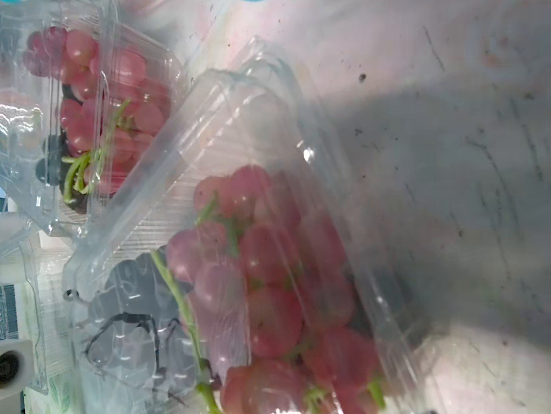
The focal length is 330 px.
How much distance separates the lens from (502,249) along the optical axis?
4.57 inches

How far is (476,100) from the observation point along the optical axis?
12.2 cm

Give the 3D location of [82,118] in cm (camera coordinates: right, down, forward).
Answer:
(-11.6, -4.8, 19.9)

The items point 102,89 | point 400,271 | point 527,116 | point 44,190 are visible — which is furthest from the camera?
point 44,190

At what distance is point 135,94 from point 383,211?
0.159m

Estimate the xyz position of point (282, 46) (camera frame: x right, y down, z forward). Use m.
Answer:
(0.003, -0.073, 0.172)

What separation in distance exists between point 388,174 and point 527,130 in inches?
1.77

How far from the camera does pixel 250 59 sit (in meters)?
0.183

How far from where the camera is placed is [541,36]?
111 mm

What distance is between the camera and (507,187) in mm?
116

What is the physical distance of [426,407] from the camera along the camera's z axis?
127 mm

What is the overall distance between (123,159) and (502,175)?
0.188m

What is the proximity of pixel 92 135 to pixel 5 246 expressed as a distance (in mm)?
320

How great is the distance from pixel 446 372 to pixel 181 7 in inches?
9.34

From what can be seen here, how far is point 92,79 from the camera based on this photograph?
0.639 feet

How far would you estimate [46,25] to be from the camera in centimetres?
20.8

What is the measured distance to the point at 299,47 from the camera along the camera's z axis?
166 millimetres

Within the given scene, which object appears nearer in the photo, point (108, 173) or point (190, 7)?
point (108, 173)

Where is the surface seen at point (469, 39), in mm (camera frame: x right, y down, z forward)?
(67, -53, 123)

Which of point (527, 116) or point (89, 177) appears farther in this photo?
point (89, 177)

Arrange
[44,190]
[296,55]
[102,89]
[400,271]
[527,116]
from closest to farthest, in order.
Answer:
[527,116]
[400,271]
[296,55]
[102,89]
[44,190]

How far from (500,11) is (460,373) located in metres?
0.117

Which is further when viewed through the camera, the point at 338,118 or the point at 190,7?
the point at 190,7
